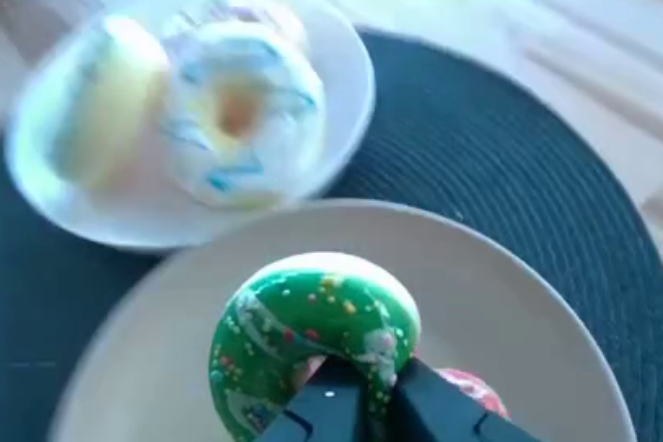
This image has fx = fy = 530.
[request] Which is it for the white plate at <137, 428> to reach the small green sprinkled donut at <321, 305>: farther from the camera, or closer to it? Answer in JSON.
[reply] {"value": "closer"}
[request] To bring the white plate at <137, 428> into line with the stationary gripper, toward which side of the picture should it be moved? Answer in JSON.
[reply] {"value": "right"}
[request] Would you say the small green sprinkled donut at <321, 305> is to the left of my fingertips? Answer in JSON.
[reply] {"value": true}
[request] In this photo, which way must the white plate at <137, 428> travel vertically to reach the small green sprinkled donut at <321, 305>: up or down? Answer in JSON.
[reply] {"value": "up"}
